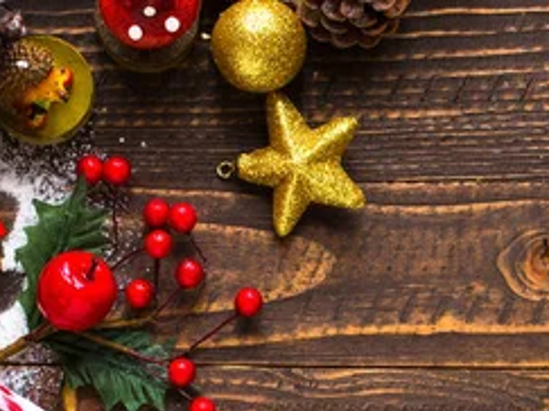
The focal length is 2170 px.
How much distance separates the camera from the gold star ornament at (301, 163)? 778 millimeters
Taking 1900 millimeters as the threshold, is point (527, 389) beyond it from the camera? no
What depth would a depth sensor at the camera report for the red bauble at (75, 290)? 758 millimeters
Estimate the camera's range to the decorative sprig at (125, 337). 790 millimeters
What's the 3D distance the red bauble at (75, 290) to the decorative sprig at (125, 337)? 38 millimeters
